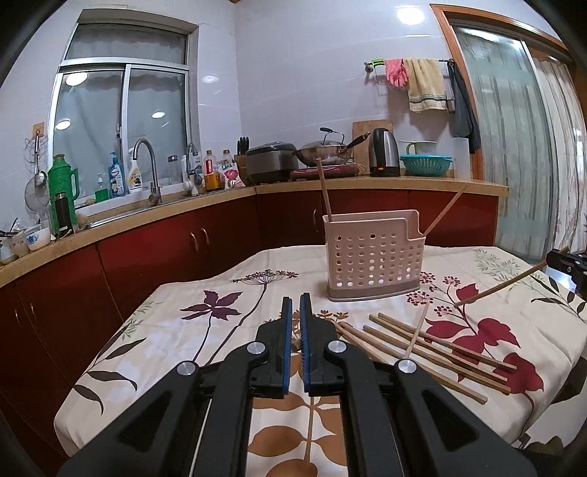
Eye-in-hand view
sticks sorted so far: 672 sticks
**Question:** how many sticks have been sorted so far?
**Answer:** 672 sticks have been sorted so far.

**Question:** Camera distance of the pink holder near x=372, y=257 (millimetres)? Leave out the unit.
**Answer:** 364

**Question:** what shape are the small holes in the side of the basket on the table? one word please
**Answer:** round

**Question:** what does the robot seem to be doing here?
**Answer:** putting sticks into a basket

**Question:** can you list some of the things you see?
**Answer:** there's a flowery tablecloth, a basket, some thin sticks, a black gripper, a kettle, towels, a faucet and a window.

